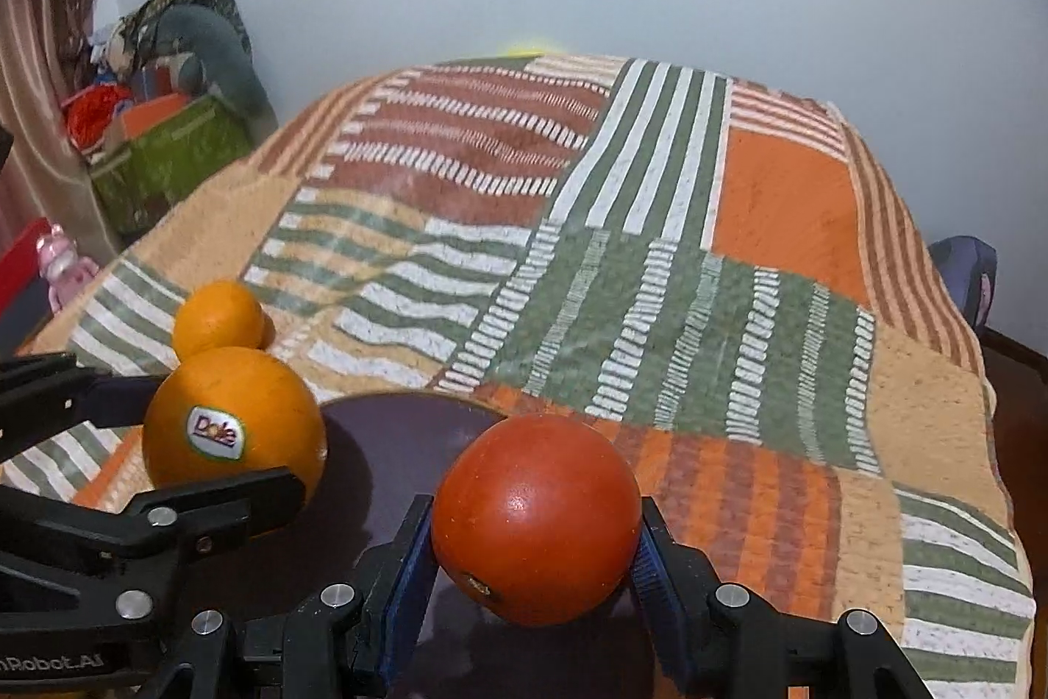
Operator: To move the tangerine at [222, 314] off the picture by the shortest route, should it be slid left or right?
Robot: left
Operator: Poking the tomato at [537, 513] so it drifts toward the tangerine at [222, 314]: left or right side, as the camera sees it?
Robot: right
